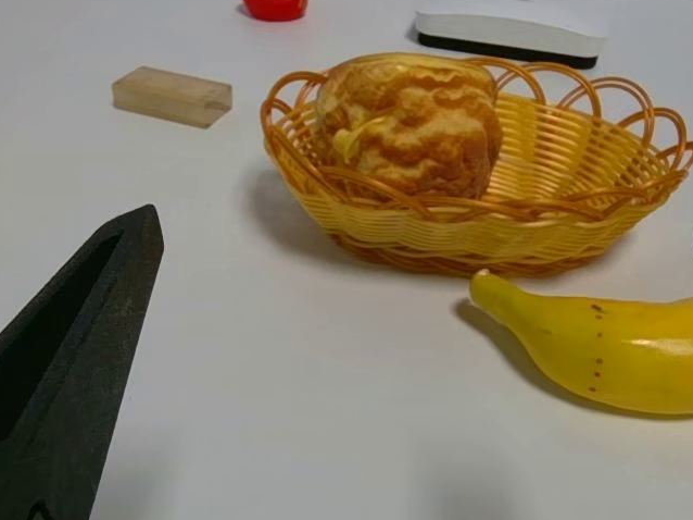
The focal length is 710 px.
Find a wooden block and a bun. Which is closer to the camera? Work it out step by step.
Wooden block: at (174, 97), depth ≈ 39.6 cm
Bun: at (406, 104), depth ≈ 25.4 cm
Depths: 25.4 < 39.6
Closer: bun
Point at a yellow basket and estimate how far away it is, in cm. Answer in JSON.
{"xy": [546, 227], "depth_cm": 26.6}
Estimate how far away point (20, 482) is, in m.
0.070
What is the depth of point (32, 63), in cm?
45.8
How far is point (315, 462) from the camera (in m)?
0.223
